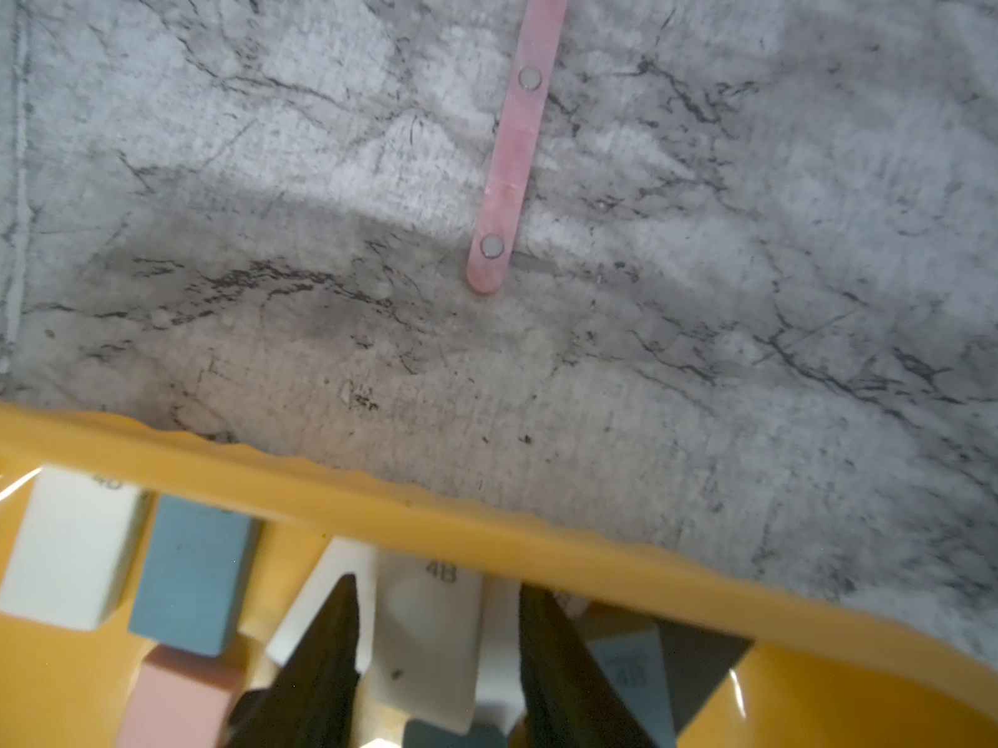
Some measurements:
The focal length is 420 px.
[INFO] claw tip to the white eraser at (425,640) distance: 0.3 inches
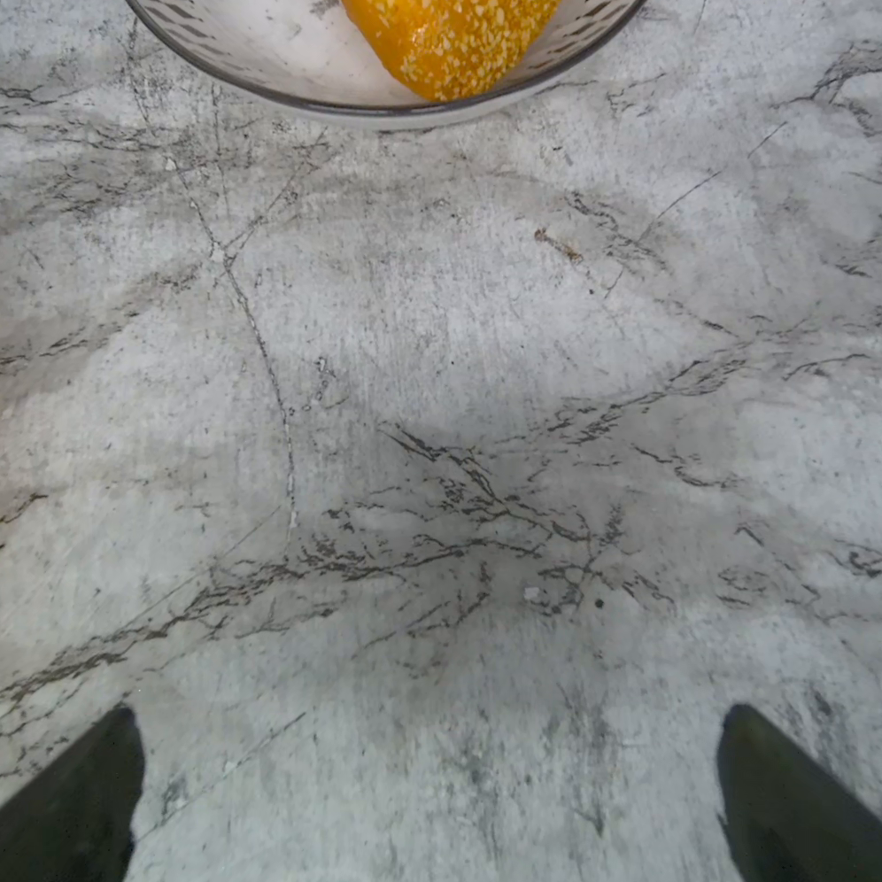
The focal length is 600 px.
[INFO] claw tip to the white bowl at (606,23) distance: 8.1 inches
